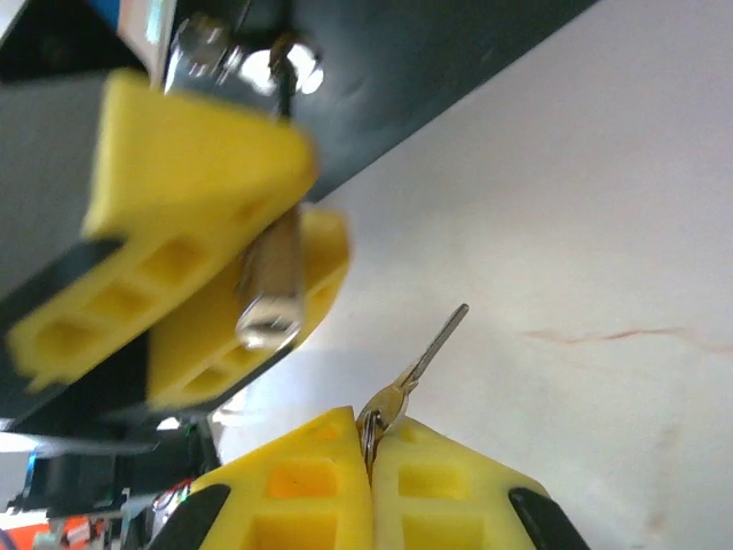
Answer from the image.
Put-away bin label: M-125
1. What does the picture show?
Yellow gripper fingers hold a small metal item with a thin rod above a pale surface, while a second yellow gripper nearby holds a metal piece with a slotted end.
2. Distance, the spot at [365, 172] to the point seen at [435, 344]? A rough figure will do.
~9cm
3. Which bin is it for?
M-125
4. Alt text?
Two yellow grippers holding small metal parts
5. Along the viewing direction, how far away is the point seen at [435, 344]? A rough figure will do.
~14cm
